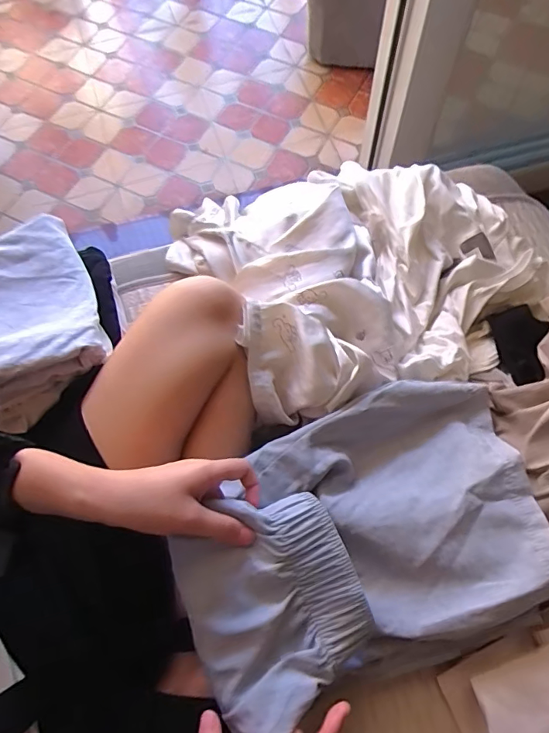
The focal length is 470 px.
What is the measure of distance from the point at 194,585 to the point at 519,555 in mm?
273

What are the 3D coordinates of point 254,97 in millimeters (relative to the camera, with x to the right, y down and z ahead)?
(-53, -722, 1266)

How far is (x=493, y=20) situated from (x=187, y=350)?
58.61 inches

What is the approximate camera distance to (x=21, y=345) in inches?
17.66

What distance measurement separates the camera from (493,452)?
0.433m

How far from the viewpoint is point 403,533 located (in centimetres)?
41.6

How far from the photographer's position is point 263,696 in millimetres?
349

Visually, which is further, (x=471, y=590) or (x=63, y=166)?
(x=63, y=166)

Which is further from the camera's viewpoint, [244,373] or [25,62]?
[25,62]

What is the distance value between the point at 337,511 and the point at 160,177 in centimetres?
106.1

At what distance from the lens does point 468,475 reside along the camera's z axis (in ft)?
1.396

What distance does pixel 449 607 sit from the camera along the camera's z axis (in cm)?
39.7

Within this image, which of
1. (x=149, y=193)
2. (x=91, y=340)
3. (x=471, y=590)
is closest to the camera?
(x=471, y=590)

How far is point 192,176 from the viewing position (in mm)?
1210

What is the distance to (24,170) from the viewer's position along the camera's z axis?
1.216 metres

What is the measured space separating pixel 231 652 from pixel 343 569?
0.104 metres

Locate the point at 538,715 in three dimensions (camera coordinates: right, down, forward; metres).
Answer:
(0.218, 0.288, 0.383)

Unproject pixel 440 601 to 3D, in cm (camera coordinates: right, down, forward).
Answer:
(14.4, 20.3, 40.5)

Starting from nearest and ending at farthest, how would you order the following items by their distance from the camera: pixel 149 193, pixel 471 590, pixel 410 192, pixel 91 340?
pixel 471 590 → pixel 91 340 → pixel 410 192 → pixel 149 193

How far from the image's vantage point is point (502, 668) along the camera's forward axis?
1.331 ft

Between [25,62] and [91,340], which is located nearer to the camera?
[91,340]

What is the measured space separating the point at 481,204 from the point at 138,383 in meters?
0.476

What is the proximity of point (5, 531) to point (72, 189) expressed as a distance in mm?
1071
